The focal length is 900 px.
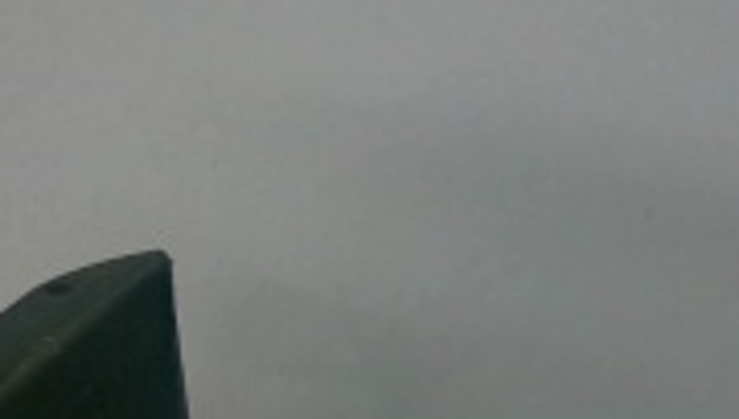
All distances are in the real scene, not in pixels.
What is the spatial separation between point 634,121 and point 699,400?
0.044 metres

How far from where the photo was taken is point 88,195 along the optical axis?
14.1cm

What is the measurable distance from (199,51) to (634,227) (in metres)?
0.076

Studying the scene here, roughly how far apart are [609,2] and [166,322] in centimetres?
9.0

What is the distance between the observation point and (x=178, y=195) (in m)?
0.138

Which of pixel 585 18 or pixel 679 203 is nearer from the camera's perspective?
pixel 679 203

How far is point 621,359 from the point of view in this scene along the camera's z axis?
11.0cm

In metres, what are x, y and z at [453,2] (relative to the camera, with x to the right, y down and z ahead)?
(0.014, -0.034, 0.147)

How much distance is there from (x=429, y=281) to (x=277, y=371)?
23mm

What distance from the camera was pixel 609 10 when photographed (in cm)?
14.0

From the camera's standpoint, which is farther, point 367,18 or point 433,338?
point 367,18

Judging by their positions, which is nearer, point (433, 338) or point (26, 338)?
point (26, 338)

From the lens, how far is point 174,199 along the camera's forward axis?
13.8cm

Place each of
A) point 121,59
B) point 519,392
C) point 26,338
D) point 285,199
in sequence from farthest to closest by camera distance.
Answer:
point 121,59
point 285,199
point 519,392
point 26,338

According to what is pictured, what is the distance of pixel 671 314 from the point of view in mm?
112

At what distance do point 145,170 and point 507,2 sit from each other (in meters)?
0.062

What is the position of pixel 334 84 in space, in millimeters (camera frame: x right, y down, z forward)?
(-5, -19, 143)

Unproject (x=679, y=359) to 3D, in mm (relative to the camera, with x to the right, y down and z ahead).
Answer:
(39, 19, 109)

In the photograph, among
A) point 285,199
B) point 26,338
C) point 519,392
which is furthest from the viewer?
point 285,199

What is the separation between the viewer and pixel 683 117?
127 mm

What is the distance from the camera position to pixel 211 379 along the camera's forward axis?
0.398 ft

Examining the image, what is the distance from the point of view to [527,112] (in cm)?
13.3

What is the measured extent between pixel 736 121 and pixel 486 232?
4.1 centimetres
